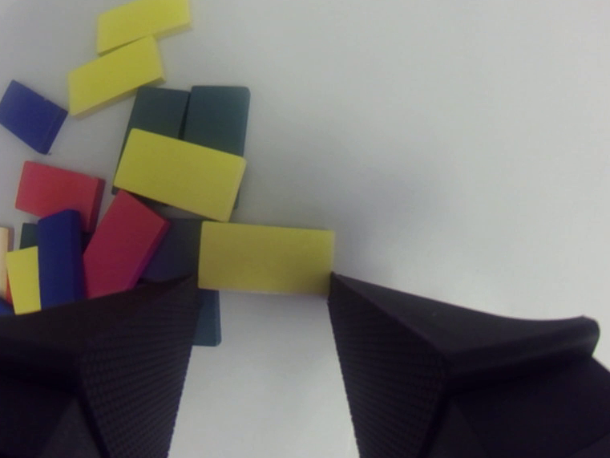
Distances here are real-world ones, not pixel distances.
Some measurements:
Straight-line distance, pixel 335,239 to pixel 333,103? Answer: 4.6 centimeters.
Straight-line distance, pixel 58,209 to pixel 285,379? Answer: 10.5 centimeters.
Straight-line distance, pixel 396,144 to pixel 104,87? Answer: 11.1 centimeters.
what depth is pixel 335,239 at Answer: 12.1 centimeters.
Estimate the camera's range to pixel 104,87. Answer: 11.8 centimeters.
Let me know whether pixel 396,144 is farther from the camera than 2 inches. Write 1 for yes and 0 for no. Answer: 1
